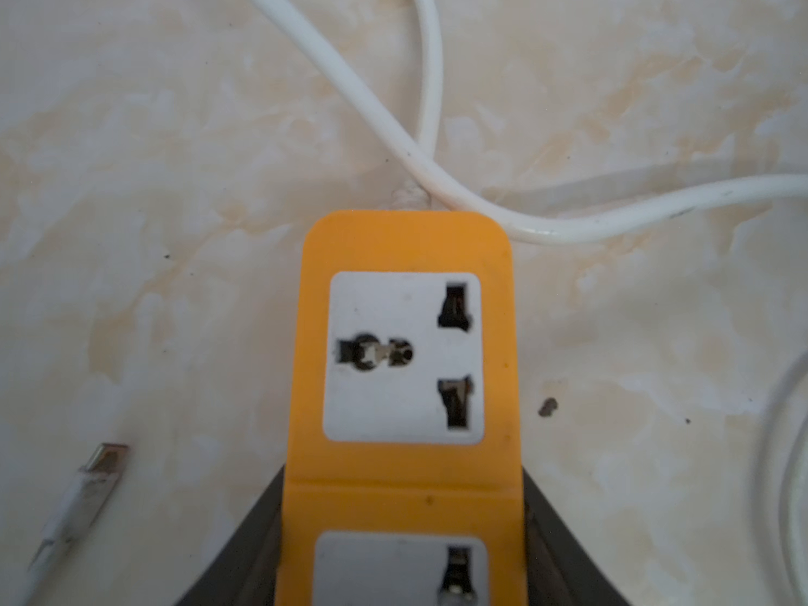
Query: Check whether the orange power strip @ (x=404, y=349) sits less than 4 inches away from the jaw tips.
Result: Yes
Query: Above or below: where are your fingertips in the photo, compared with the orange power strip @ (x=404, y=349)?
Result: Below
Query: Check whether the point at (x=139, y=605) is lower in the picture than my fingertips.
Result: Yes
